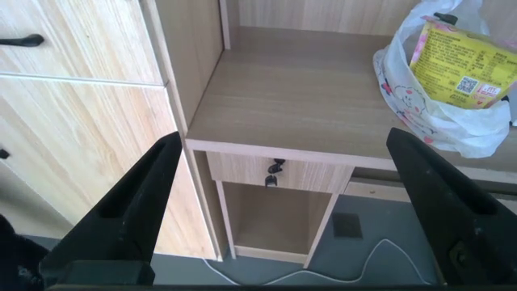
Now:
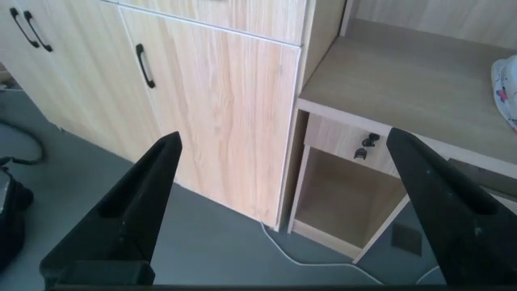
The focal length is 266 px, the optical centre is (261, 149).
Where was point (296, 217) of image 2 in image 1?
[235, 244]
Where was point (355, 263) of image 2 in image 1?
[306, 268]
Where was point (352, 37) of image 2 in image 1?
[239, 49]
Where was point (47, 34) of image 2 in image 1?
out of view
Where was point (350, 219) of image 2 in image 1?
[290, 227]
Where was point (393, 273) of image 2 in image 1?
[343, 265]
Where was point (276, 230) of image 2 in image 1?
[220, 260]
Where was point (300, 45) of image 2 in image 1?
[163, 84]
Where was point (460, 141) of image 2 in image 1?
[359, 148]
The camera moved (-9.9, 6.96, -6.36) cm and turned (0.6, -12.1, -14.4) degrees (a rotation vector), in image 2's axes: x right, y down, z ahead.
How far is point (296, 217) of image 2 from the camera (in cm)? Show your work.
Same point in image 1: (235, 244)
Lens distortion: small
Corrected for the turn = (235, 244) rotated by (-0.6, 12.1, 14.4) degrees = (268, 244)
Disparity in x = 268 - 296 = -28 px
Pixels from centre = 268 - 261 = 7 px
Depth = (focal length · move right - pixels from centre · move ahead) / disparity = (266 · (-9.9) - 7 · (-6.36)) / (-28) = (-2633.4 - (-44.52)) / (-28) = -2588.88 / (-28) = 92.5 cm
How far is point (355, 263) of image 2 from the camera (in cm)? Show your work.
Same point in image 1: (306, 268)
Lens distortion: small
Corrected for the turn = (306, 268) rotated by (-0.6, 12.1, 14.4) degrees = (333, 292)
Disparity in y = 292 - 263 = 29 px
Pixels from centre = 292 - 149 = 143 px
Depth = (focal length · move down - pixels from centre · move ahead) / disparity = (266 · 6.96 - 143 · (-6.36)) / 29 = (1851.36 - (-909.48)) / 29 = 2760.84 / 29 = 95.2 cm
